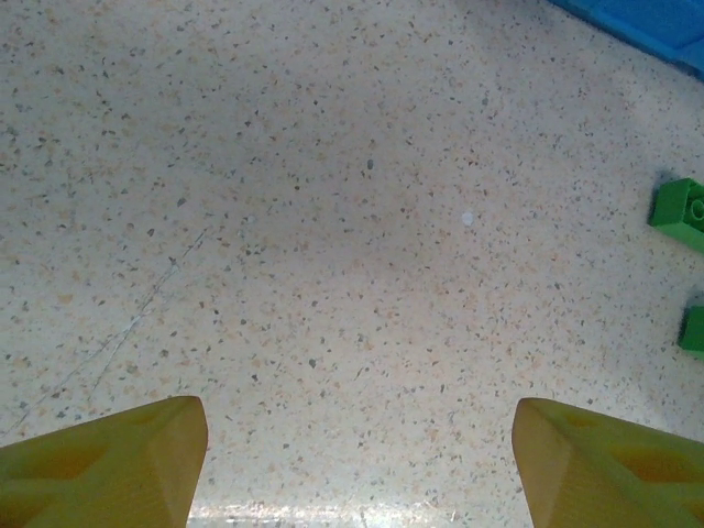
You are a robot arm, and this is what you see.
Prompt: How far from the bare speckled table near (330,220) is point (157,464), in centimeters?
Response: 15.5cm

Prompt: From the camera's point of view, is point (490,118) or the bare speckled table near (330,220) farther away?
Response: point (490,118)

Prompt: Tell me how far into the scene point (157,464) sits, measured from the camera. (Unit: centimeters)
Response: 7.3cm

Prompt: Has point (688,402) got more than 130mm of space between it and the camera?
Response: yep

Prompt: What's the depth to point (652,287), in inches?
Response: 11.2in

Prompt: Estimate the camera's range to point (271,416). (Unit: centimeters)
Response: 19.9cm

